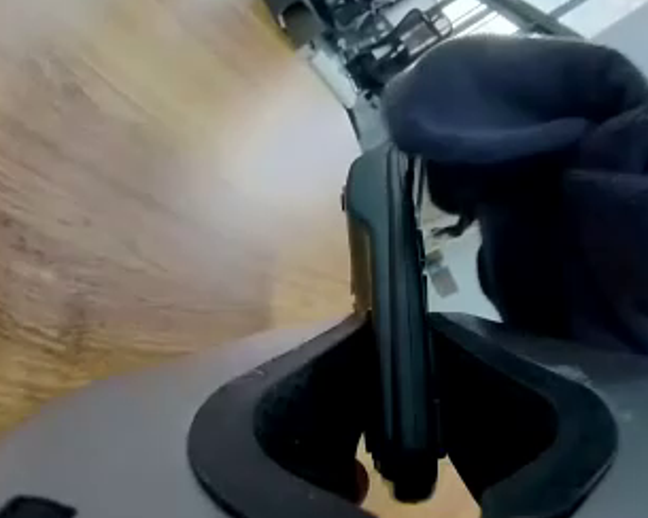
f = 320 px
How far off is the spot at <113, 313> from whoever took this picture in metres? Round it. It's about 0.14 m away.
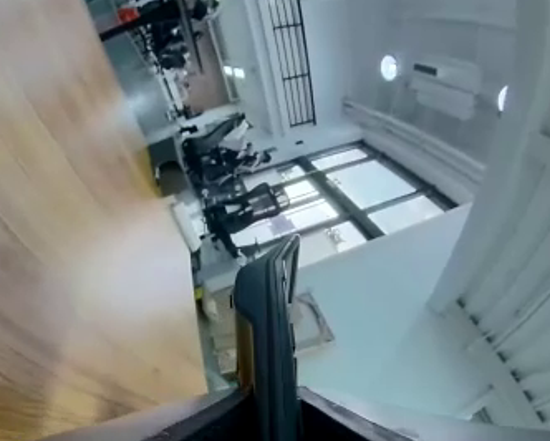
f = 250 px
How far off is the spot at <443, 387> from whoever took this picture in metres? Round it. It's about 1.86 m away.
